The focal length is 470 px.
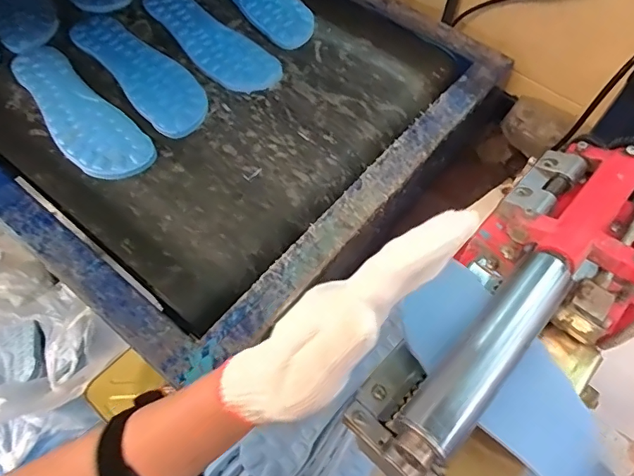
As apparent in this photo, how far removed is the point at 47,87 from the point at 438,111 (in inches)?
19.48

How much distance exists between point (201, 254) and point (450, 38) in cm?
46.1

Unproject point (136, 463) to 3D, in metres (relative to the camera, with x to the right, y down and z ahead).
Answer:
(-0.115, 0.145, 0.307)

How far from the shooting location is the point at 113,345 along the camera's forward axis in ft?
2.55

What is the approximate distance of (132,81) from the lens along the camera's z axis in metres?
0.62

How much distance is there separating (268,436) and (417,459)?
217 mm

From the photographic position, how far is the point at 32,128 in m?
0.59

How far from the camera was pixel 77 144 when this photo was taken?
1.859ft

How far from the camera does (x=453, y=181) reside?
0.67m

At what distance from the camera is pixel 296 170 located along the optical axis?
0.56 meters

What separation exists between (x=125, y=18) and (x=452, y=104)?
49.1 cm

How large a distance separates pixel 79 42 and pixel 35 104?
0.11 m

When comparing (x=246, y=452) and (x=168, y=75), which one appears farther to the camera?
(x=168, y=75)

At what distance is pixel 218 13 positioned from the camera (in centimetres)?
71.2

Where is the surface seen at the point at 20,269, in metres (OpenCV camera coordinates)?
(-0.627, 0.068, 1.033)

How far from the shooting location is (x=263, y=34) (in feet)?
2.23

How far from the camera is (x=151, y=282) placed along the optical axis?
1.611 ft

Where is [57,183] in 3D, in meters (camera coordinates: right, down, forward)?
(-0.297, -0.062, 0.557)

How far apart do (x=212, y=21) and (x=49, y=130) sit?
0.27 metres

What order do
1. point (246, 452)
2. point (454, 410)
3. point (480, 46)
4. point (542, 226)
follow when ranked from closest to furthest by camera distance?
point (454, 410), point (542, 226), point (246, 452), point (480, 46)

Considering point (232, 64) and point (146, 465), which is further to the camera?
point (232, 64)

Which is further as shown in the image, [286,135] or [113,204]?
[286,135]

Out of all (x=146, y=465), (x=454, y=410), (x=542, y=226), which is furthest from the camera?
(x=542, y=226)
